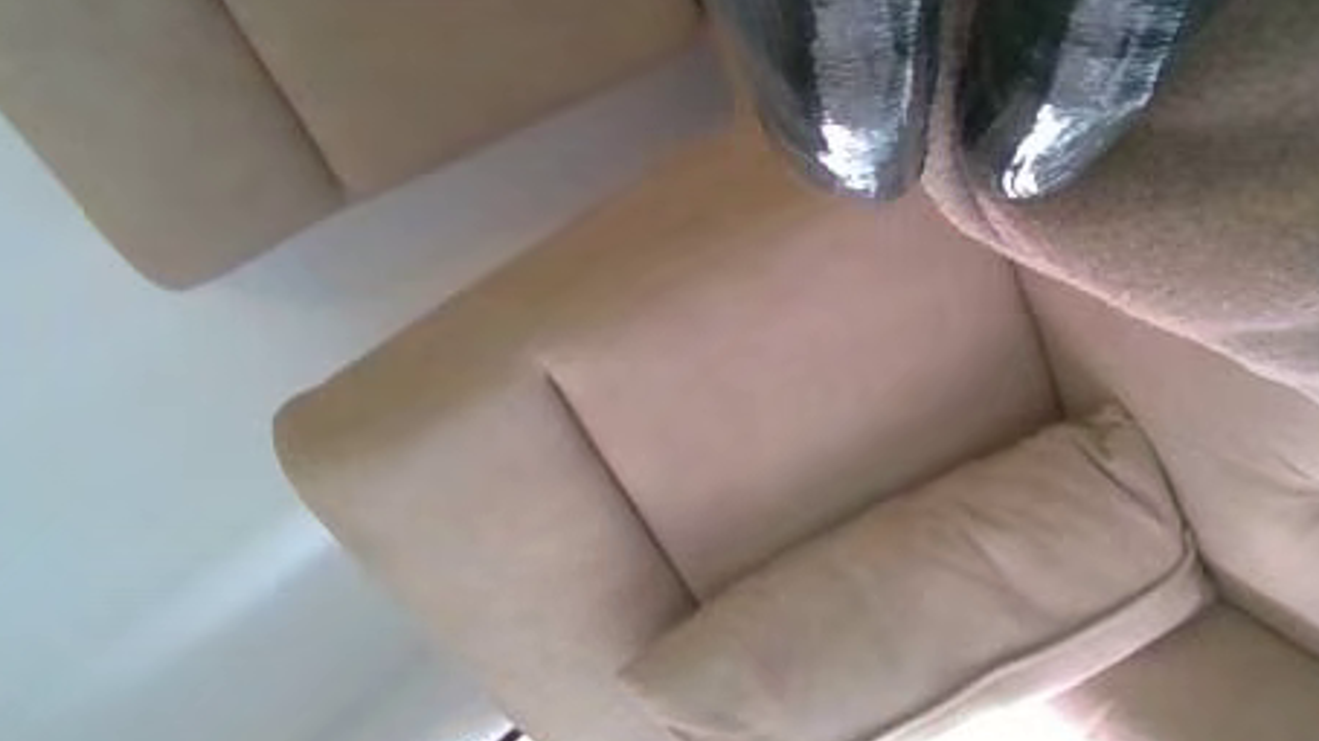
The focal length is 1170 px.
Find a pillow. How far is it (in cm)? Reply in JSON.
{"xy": [1006, 579], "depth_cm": 97.6}
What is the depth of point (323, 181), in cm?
105.0
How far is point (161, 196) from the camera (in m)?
1.00
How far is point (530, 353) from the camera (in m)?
0.89
